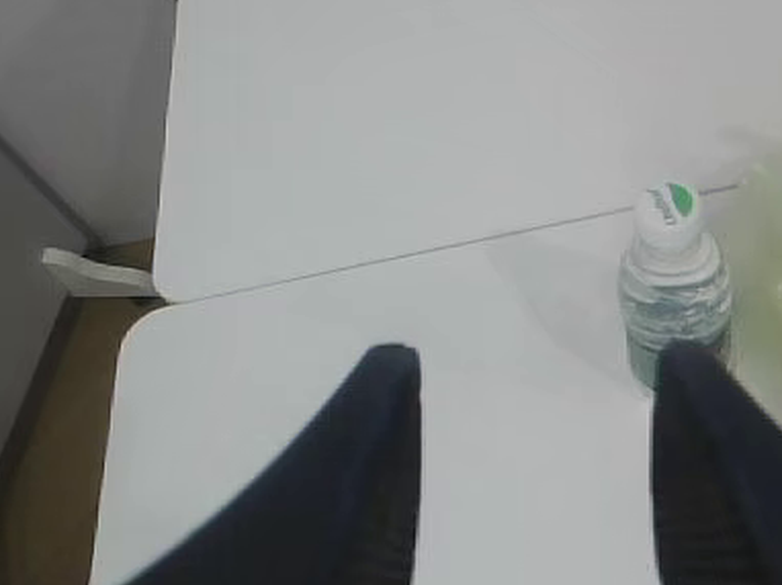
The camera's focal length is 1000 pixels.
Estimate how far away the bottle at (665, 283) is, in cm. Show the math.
Physical size ≈ 5.7 cm
Endpoints: (619, 291), (728, 274)
Size in the image = √((728 - 619)² + (291 - 274)²) = 110 px
Distance = focal length · physical size / size in the image = 1000 · 5.7 / 110 = 51.8 cm
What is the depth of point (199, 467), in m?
0.63
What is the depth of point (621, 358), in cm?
62.5
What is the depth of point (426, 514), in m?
0.59
